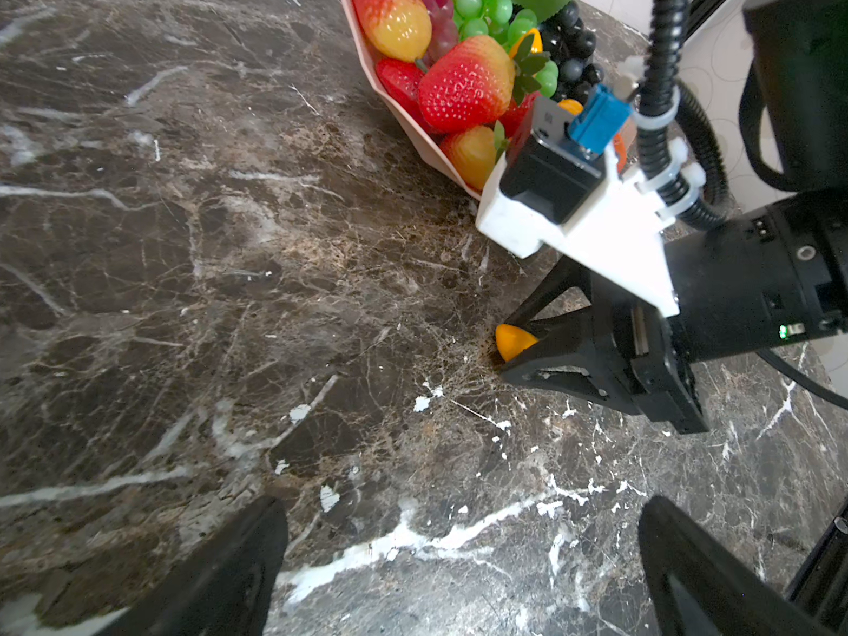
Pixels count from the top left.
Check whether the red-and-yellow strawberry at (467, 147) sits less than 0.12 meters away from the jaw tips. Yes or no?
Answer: no
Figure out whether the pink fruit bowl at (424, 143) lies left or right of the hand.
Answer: left
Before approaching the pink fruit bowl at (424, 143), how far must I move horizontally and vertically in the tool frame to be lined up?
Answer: 2 centimeters to the left; 8 centimeters up
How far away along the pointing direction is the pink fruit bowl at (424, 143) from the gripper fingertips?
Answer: 15 centimeters
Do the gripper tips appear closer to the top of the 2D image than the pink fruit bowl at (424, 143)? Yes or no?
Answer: no
